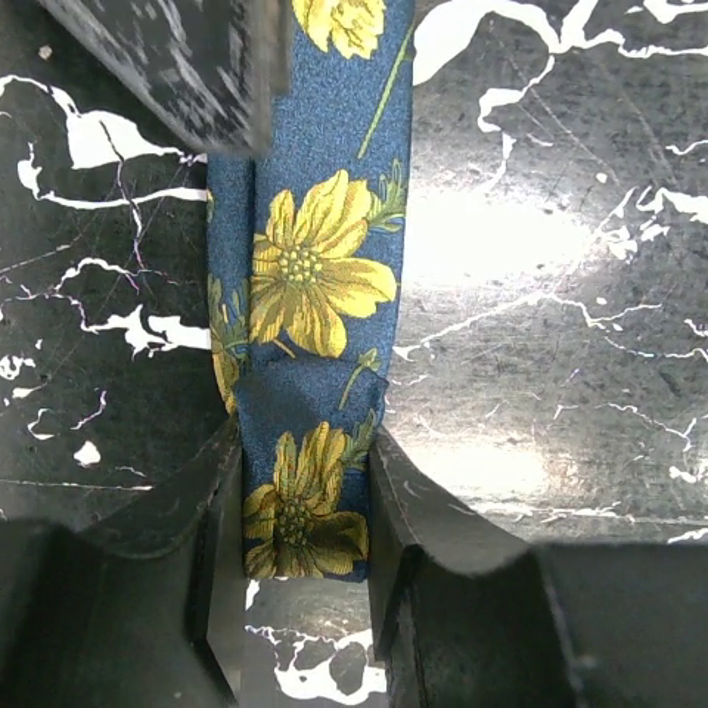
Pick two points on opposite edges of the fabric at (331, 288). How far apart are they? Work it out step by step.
Physical size ~ 4.6 cm
Edges: (209, 285), (398, 291)
Size in the image = sqrt((398 - 209)**2 + (291 - 285)**2) = 189 px
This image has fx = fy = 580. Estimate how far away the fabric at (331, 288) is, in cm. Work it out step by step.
Distance = focal length * physical size / size in the image = 580 * 4.6 / 189 = 14.1 cm
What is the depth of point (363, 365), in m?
0.14
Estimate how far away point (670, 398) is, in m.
0.16
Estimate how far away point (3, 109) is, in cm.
13.6
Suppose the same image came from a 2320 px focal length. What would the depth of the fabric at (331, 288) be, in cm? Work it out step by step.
Distance = focal length * physical size / size in the image = 2320 * 4.6 / 189 = 56.5 cm
